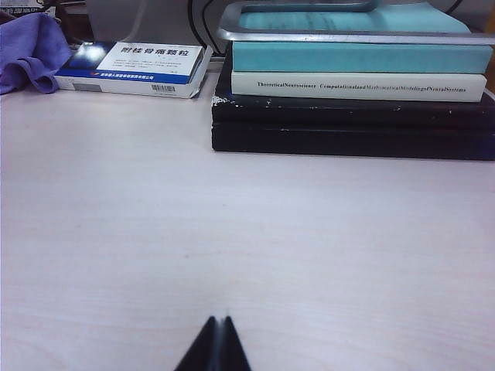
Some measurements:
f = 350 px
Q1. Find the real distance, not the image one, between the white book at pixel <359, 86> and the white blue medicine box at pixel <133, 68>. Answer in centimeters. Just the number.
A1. 30.2

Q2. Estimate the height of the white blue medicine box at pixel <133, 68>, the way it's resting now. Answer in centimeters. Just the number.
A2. 3.8

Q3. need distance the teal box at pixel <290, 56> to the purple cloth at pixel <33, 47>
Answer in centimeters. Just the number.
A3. 40.1

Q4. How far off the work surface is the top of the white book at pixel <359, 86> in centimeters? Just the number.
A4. 7.1

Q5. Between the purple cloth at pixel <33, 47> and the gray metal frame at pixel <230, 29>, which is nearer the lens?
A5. gray metal frame

